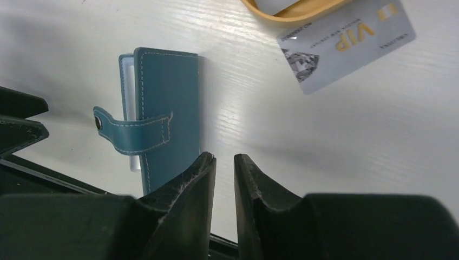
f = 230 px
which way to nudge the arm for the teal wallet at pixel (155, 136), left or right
Left
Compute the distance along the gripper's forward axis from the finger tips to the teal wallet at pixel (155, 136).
About 1.4 centimeters
